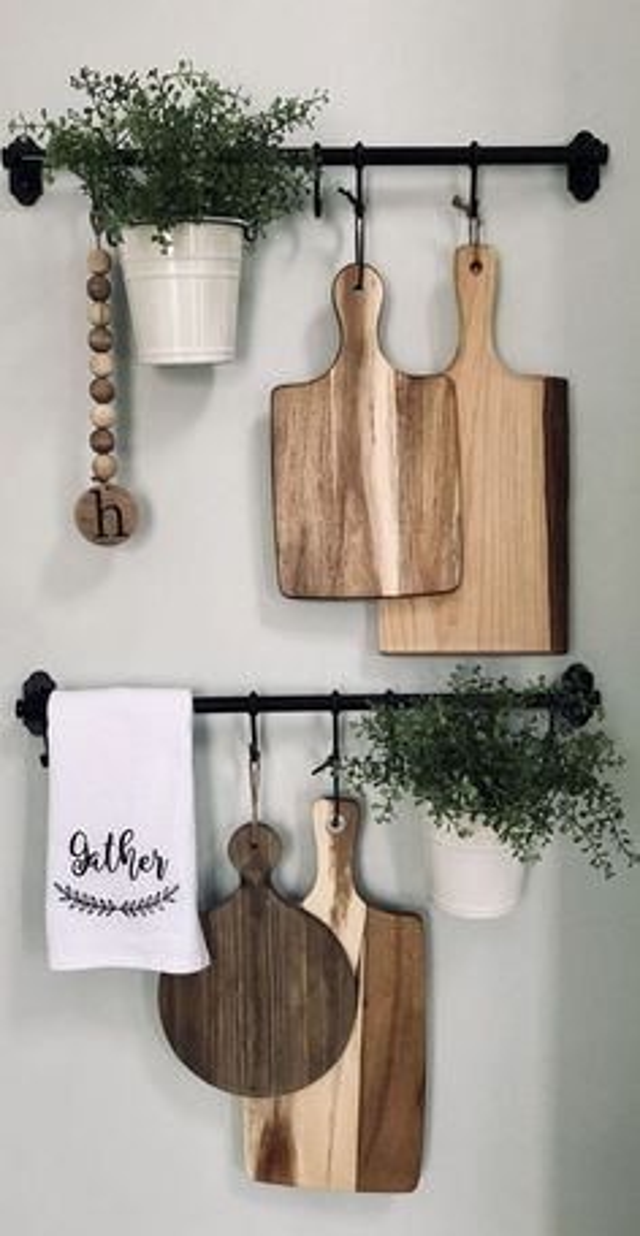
I want to know how far the wooden bead garland is from the camera. [metres] Use a full sentence. The camera is separated from the wooden bead garland by 1.78 m.
I'd like the distance from the camera to pixel (560, 974). [metres] Use a full sentence. Looking through the camera, pixel (560, 974) is about 1.85 m away.
What is the depth value of the black metal wall rail at (560, 703)? [metres] Use a full sentence. The distance from the camera to the black metal wall rail at (560, 703) is 1.78 m.
The hanging towel at (123, 833) is how far from the camera? [metres] Use a full sentence. The photo places the hanging towel at (123, 833) at a depth of 1.78 m.
Report the depth value at the white hanging pot at (185, 291). [metres] Use a full sentence. The depth of the white hanging pot at (185, 291) is 1.65 m.
